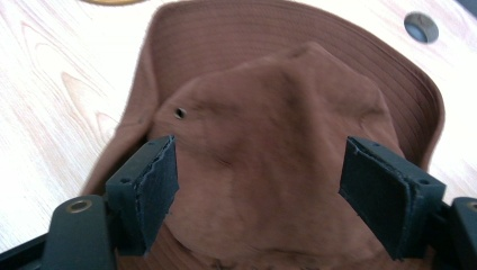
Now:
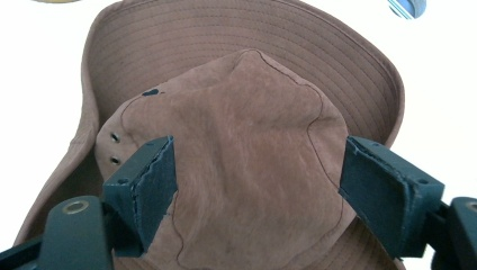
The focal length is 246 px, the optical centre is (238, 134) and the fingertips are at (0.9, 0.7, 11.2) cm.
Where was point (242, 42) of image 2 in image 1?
[281, 49]
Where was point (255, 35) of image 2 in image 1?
[293, 44]
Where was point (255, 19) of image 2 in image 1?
[295, 29]
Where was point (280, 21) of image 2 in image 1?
[318, 33]
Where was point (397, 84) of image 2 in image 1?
[434, 94]
